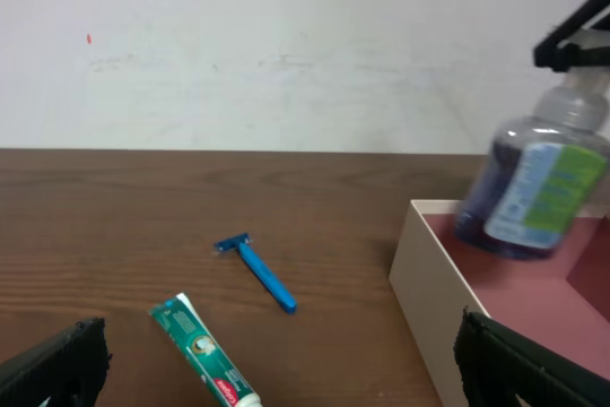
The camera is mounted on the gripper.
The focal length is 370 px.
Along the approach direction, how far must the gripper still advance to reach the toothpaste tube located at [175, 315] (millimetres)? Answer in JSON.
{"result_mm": 157}

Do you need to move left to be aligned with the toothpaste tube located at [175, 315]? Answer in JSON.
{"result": true}

